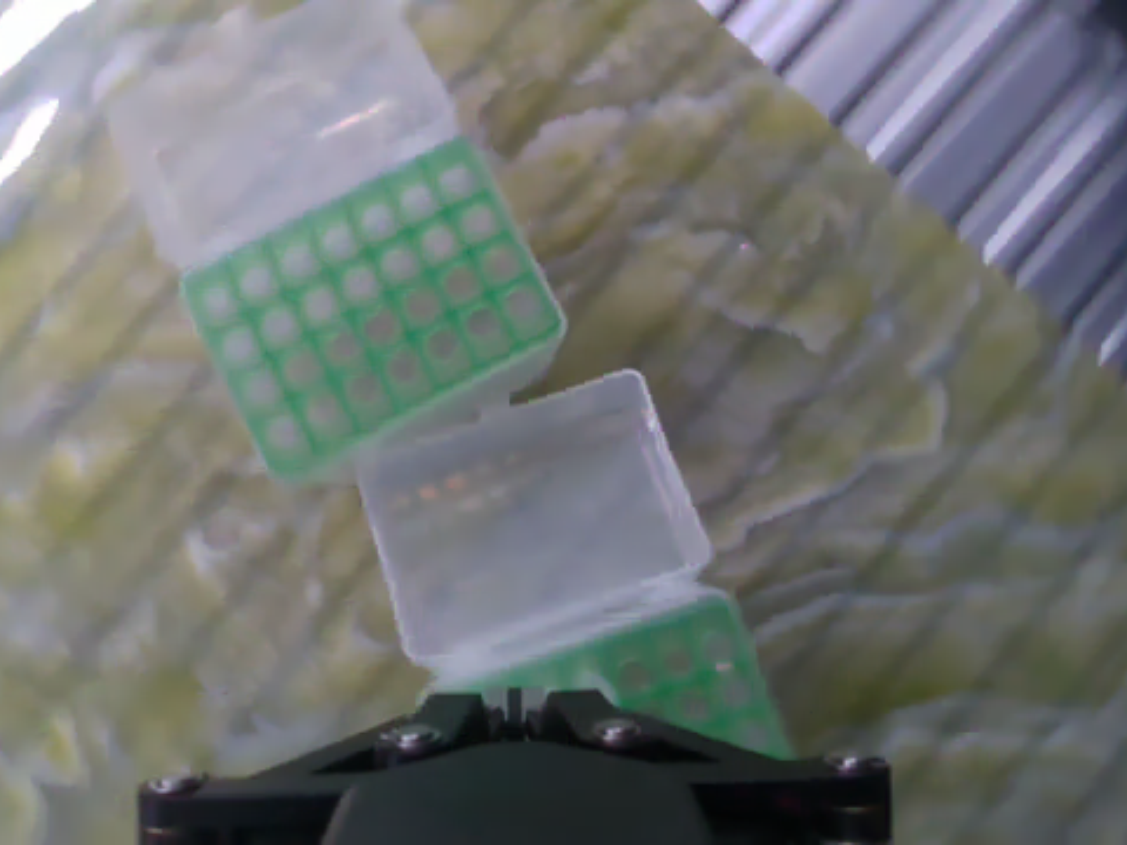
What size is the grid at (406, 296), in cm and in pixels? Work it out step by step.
Physical size ≈ 12.2 cm
Endpoints: (229, 388), (519, 238)
Apparent size = √((519 - 229)² + (388 - 238)²) = 326 px
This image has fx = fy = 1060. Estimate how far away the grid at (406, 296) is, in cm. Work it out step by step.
Distance from the camera = focal length · physical size / apparent size = 1060 · 12.2 / 326 = 39.7 cm
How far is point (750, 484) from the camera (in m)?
0.538
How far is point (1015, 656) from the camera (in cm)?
54.2
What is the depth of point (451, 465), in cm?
50.7
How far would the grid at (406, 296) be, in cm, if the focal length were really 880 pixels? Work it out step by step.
Distance from the camera = focal length · physical size / apparent size = 880 · 12.2 / 326 = 32.9 cm
